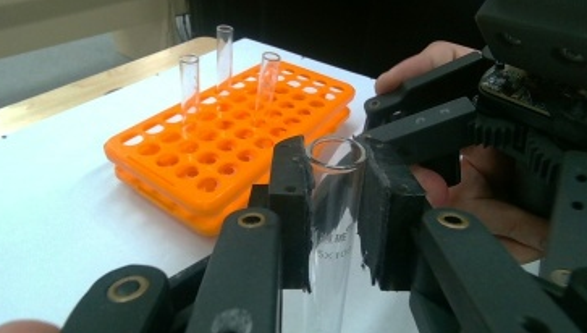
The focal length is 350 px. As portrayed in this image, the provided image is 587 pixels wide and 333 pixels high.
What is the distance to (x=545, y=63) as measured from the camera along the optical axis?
11.1cm

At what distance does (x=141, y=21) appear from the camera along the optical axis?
1.68 meters

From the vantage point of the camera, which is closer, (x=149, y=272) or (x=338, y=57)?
(x=149, y=272)

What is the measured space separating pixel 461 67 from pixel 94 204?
299 millimetres

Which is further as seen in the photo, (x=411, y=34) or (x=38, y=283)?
(x=411, y=34)

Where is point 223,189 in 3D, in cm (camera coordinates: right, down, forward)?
(-5.1, 1.7, 25.9)

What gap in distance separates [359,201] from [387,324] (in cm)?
17.9

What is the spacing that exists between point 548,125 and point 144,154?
27.4 cm

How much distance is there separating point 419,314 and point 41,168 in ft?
1.22

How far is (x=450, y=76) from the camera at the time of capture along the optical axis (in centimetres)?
15.7

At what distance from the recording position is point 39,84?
69.29 inches

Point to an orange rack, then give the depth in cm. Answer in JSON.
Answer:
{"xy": [219, 144], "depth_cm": 30.2}

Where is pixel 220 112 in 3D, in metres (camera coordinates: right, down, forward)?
(-0.071, -0.053, 0.341)

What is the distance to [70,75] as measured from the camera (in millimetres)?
1863

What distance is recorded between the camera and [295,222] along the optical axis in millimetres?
82

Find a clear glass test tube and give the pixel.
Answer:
(332, 251)

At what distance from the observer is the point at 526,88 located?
0.12 m

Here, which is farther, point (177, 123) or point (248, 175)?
point (177, 123)

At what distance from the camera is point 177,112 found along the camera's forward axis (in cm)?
33.6
